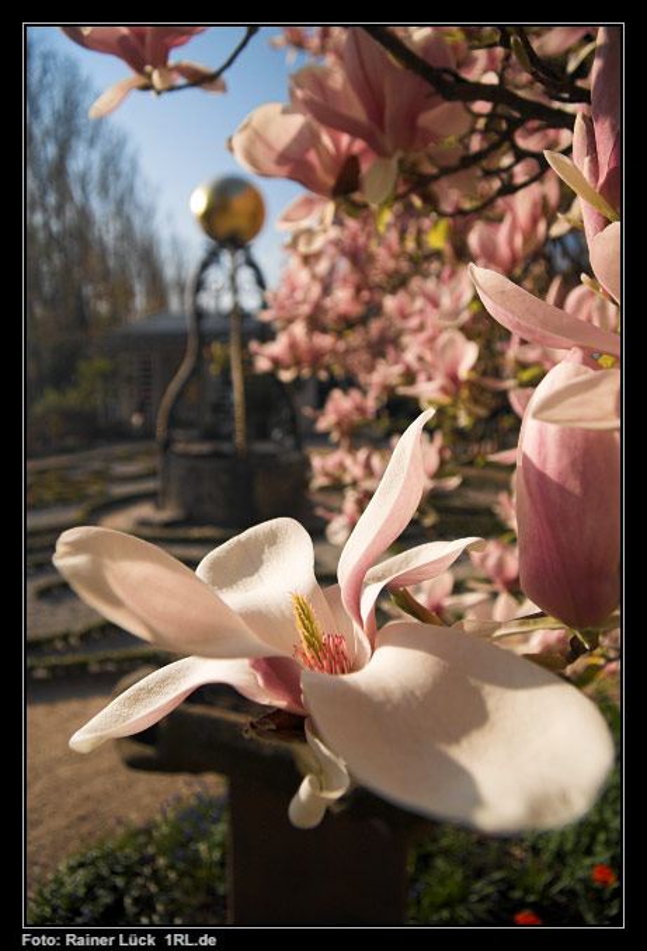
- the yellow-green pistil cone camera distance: 11.9 inches
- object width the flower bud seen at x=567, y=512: 1.1 inches
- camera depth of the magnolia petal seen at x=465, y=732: 9.4 inches
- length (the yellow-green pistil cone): 1.1 inches
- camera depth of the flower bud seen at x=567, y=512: 10.7 inches
